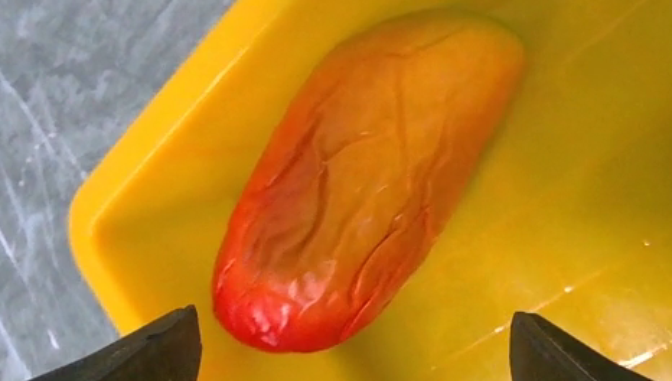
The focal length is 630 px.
Taking depth into account, what's the distance between the spot at pixel x=176, y=329 and the spot at pixel x=557, y=0? Use a full sentence.
A straight line from the spot at pixel x=176, y=329 to the spot at pixel x=557, y=0 would be 12.6 centimetres long.

Compute the depth of the spot at pixel x=42, y=101 in camera coordinates. Use a full sentence.
The spot at pixel x=42, y=101 appears at a camera distance of 27.7 centimetres.

Quick one: depth of the spot at pixel x=632, y=143? Use a full sentence.
From the lens, the spot at pixel x=632, y=143 is about 16.2 centimetres away.

Which is closer to the camera if you compare the spot at pixel x=176, y=329 and the spot at pixel x=551, y=246? Use a full sentence.
Depth-wise, of the spot at pixel x=176, y=329 and the spot at pixel x=551, y=246, the nearer is the spot at pixel x=176, y=329.

